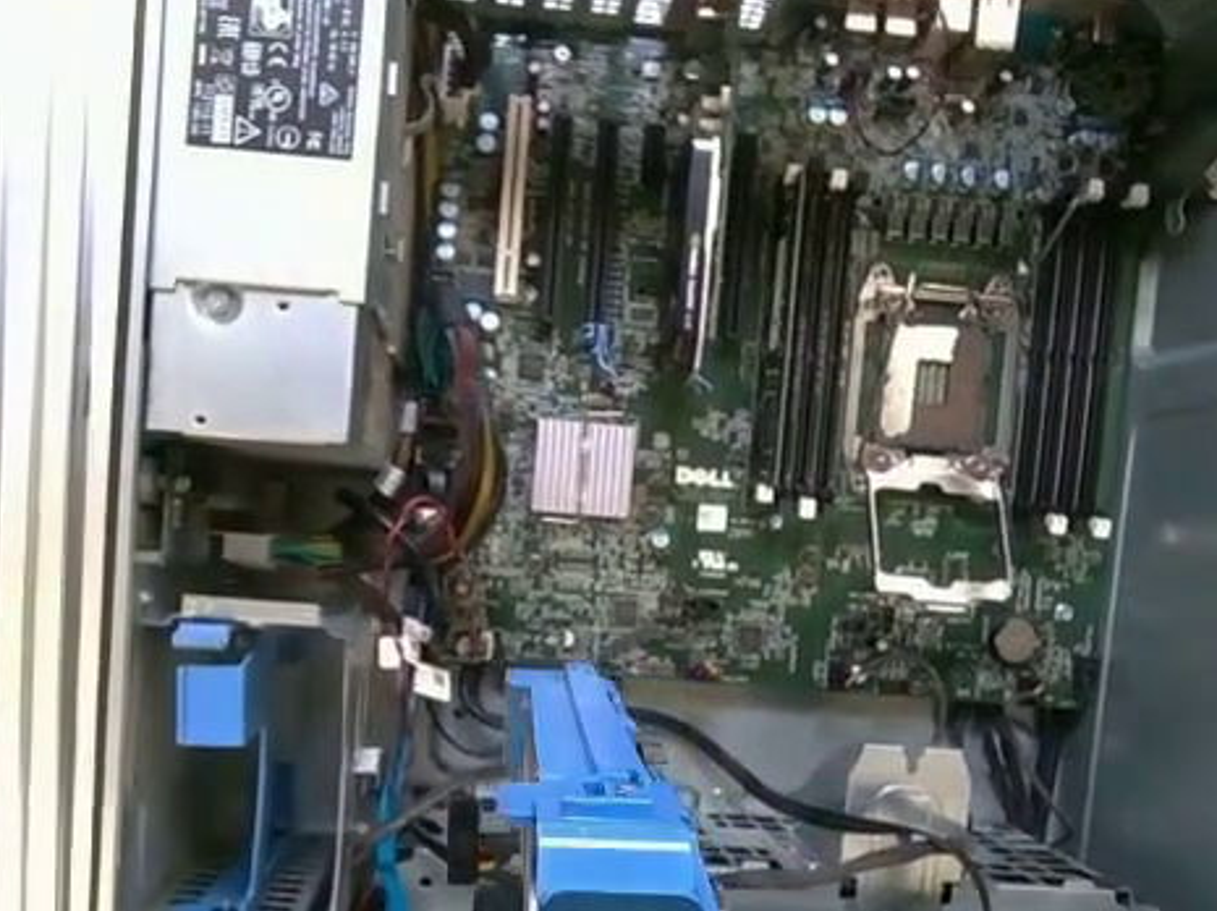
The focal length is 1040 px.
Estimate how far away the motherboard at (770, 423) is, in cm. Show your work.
Physical span ≈ 29.5 cm
Endpoints: (750, 679), (802, 29)
Apparent span = √((802 - 750)² + (679 - 29)²) = 652 px
Distance = focal length × physical span / apparent span = 1040 × 29.5 / 652 = 47.1 cm
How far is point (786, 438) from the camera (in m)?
0.471
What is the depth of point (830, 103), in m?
0.464
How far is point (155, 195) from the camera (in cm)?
31.5
